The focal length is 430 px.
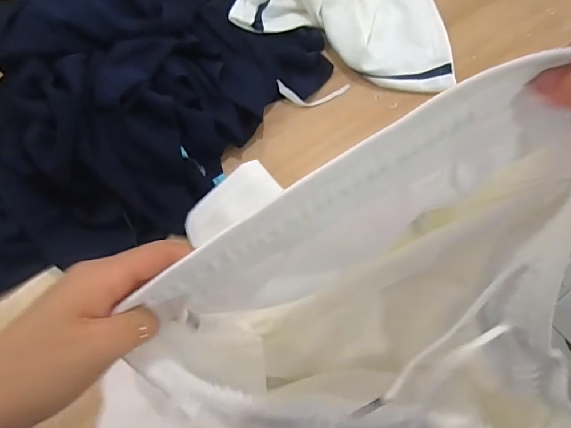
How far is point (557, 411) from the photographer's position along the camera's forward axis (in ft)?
0.90

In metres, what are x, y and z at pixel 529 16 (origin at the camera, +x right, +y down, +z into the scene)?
(0.390, -0.316, 0.636)

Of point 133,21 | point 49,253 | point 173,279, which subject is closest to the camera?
point 173,279

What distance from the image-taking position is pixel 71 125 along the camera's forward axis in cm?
49.5

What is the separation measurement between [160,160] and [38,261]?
6.87 inches

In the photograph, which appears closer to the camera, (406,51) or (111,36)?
(111,36)

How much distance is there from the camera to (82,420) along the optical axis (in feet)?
1.52

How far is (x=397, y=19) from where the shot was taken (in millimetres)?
641

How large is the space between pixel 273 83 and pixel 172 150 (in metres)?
0.18

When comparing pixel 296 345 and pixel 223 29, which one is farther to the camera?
pixel 223 29

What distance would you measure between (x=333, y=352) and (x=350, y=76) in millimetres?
397

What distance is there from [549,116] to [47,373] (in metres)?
0.26

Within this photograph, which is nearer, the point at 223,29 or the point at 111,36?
the point at 111,36

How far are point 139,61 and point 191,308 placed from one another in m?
0.39

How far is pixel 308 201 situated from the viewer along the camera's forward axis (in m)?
0.21

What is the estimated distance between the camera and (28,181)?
21.04 inches

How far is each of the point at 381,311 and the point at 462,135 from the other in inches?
7.73

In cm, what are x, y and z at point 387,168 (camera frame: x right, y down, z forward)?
(5.2, -2.4, 21.2)

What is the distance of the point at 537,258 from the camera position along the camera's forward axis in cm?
21.9

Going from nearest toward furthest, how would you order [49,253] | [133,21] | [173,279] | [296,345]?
[173,279], [296,345], [49,253], [133,21]

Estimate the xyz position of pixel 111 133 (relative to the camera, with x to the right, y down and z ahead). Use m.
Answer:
(-0.200, -0.096, 0.504)

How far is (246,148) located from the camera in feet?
1.89

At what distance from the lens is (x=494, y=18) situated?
642mm
